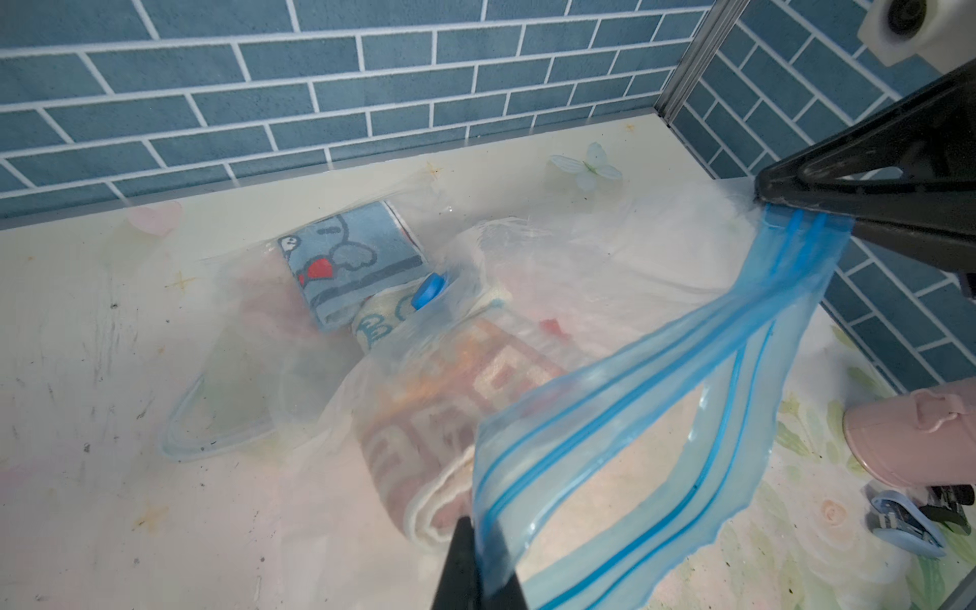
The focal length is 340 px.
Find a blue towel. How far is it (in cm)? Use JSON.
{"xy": [351, 255], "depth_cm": 39.0}
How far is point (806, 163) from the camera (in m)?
0.150
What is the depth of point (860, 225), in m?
0.135
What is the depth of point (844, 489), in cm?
38.8
